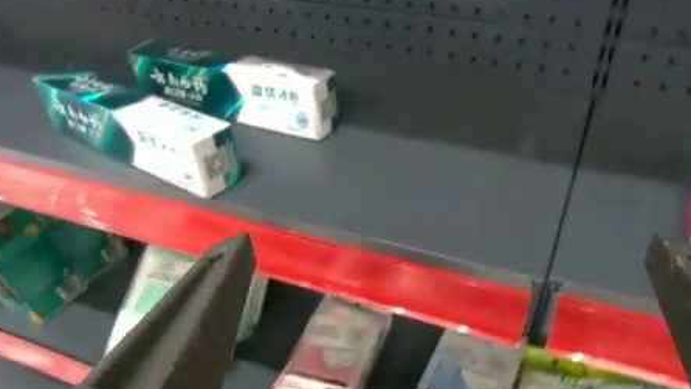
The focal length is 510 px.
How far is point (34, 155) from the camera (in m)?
0.443
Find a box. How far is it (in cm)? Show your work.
Pixel: (140, 127)
Endpoints: (123, 160), (151, 94)
Span in pixels = sqrt((151 - 123)^2 + (160 - 94)^2) = 72 px
Real span: about 5.9 cm
Depth = focal length * real span / span in pixels = 510 * 5.9 / 72 = 41.8 cm
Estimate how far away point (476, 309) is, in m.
0.317
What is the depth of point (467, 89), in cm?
52.1
